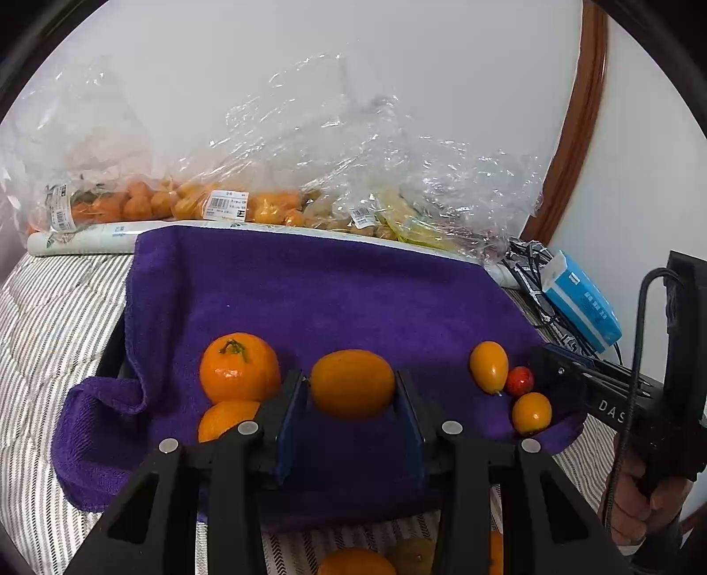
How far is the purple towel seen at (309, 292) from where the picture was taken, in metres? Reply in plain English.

In camera coordinates, the purple towel seen at (309, 292) has a depth of 0.225 metres.

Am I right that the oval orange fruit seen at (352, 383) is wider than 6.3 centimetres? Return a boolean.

False

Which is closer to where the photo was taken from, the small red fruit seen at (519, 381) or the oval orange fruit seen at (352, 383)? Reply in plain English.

For the small red fruit seen at (519, 381) versus the oval orange fruit seen at (352, 383), closer to the camera is the oval orange fruit.

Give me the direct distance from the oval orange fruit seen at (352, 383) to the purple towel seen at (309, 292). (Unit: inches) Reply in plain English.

The real-world distance between the oval orange fruit seen at (352, 383) and the purple towel seen at (309, 292) is approximately 5.1 inches.

